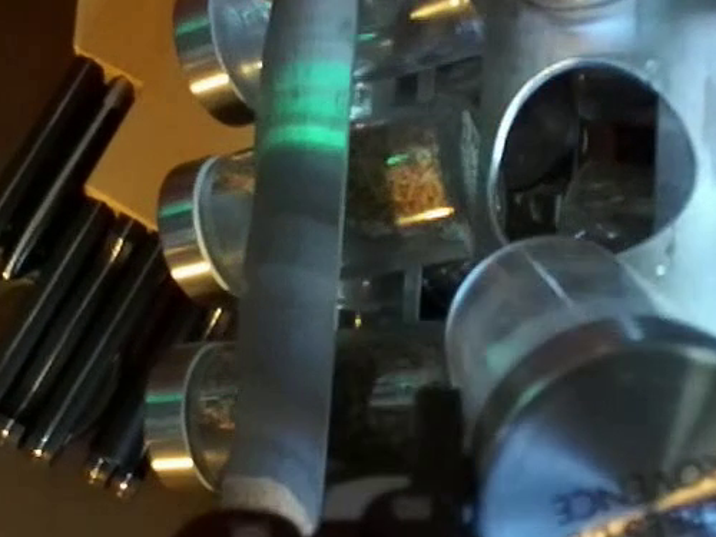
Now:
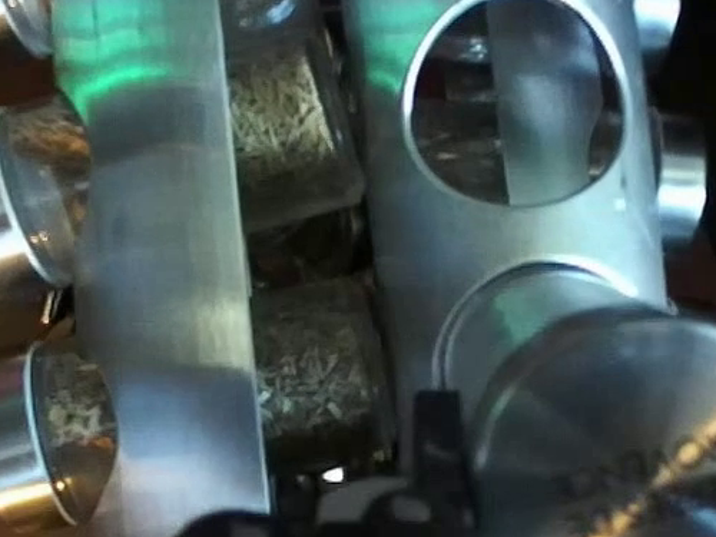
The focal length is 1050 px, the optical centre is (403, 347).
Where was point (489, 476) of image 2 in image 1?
moved
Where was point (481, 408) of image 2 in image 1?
moved
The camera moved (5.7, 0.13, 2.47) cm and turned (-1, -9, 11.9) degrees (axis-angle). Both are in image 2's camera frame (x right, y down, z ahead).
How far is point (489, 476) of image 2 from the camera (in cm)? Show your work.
In image 1: it moved, so can't triangulate
Depth ≈ 13.7 cm
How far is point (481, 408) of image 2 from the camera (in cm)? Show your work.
In image 1: it moved, so can't triangulate
Depth ≈ 14.0 cm
